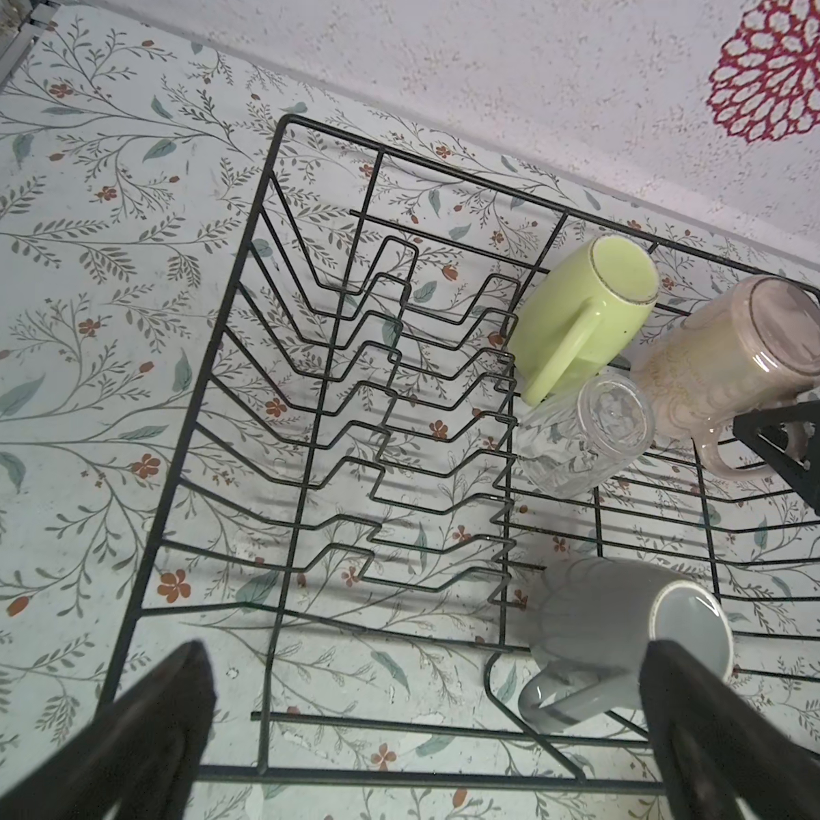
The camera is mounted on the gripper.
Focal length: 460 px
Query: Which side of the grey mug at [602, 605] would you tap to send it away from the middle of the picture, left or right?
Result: left
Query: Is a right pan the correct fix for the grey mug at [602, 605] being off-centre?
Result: yes
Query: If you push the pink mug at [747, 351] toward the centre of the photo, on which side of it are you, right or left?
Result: right
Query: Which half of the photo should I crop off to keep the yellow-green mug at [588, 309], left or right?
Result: left
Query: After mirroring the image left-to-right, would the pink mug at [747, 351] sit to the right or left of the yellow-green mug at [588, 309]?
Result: left
